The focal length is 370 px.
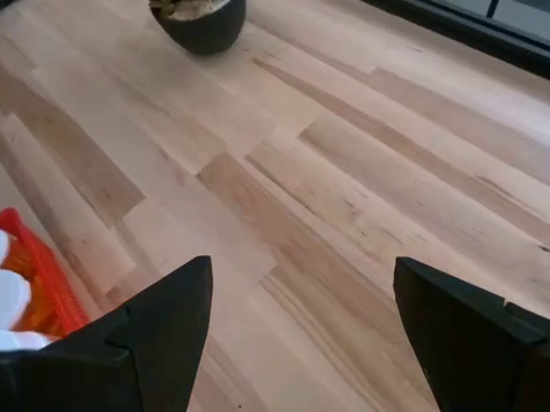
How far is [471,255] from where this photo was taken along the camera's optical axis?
0.267 meters

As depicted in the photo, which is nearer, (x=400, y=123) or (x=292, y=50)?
(x=400, y=123)

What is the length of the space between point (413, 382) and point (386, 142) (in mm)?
191

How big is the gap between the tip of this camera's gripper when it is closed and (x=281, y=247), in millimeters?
187

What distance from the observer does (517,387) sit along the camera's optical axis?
0.060 metres

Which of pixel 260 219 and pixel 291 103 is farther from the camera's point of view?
pixel 291 103

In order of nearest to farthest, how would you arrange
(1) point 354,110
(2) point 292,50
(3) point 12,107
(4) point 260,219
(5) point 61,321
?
(5) point 61,321
(4) point 260,219
(1) point 354,110
(2) point 292,50
(3) point 12,107

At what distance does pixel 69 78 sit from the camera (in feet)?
1.457

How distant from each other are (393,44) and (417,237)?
0.698ft

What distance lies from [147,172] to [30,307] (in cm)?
15.4

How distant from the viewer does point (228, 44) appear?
40.8cm

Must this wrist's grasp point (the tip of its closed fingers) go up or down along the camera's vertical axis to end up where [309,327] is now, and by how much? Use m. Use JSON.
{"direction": "down", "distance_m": 0.068}

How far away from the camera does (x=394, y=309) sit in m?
0.259

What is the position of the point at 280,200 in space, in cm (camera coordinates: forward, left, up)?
(31.6, -0.5, 0.4)

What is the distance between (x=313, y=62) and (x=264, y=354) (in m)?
0.286

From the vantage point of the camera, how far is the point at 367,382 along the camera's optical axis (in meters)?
0.241

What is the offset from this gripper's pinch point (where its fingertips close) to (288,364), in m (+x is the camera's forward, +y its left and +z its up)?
(0.146, 0.001, -0.091)

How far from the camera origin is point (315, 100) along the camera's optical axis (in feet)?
1.184

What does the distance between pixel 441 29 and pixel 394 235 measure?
9.09 inches

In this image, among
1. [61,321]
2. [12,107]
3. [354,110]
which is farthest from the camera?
[12,107]

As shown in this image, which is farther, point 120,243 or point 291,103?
point 291,103

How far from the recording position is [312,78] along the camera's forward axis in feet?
1.229

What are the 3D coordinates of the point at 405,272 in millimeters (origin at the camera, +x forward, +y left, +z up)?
(98, -34, -18)

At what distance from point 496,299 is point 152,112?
0.379 m

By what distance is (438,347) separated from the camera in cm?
8.3

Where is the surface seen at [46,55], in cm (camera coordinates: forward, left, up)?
(47.5, 29.6, 19.5)

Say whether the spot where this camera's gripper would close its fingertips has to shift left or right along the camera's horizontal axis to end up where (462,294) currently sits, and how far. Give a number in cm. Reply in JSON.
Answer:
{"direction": "right", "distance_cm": 2.9}
